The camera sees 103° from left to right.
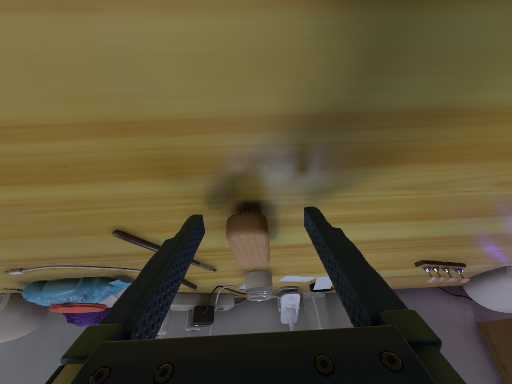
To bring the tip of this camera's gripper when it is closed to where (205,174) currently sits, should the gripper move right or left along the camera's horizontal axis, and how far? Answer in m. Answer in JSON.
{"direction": "left", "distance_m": 0.036}

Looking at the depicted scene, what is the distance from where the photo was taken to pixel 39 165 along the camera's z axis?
139 mm

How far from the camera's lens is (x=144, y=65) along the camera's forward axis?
0.307ft

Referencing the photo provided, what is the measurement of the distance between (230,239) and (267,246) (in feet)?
0.12

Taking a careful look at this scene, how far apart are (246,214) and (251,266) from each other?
0.282 ft

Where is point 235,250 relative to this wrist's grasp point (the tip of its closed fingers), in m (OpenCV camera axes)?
(-0.017, 0.031, 0.021)

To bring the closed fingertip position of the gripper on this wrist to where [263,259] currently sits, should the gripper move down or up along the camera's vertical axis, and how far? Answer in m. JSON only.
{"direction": "down", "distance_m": 0.047}

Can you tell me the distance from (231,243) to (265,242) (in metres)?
0.03

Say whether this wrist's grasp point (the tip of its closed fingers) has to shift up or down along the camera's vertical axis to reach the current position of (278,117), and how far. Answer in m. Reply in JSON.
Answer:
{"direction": "up", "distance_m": 0.066}

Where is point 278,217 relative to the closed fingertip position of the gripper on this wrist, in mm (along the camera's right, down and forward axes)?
(25, 4, 45)

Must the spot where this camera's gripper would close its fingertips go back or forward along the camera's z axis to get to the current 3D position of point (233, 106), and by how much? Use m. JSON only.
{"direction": "back", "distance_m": 0.055}

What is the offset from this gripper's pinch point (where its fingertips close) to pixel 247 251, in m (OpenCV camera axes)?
(-0.006, 0.033, 0.024)

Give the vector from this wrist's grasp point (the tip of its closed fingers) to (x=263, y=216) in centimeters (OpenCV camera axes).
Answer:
(0.8, -0.2, 0.5)

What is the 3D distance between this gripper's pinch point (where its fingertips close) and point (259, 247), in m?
0.03

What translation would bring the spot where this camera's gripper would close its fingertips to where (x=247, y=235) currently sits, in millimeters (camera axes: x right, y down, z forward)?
(-5, 12, -3)

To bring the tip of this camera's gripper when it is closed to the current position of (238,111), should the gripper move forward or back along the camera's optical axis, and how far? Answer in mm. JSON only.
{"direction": "back", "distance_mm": 53}

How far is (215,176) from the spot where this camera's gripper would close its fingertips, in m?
0.05

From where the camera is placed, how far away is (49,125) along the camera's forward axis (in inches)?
4.54

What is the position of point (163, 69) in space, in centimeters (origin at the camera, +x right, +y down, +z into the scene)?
(-4.3, -5.7, 9.5)

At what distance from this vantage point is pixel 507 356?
0.44 m
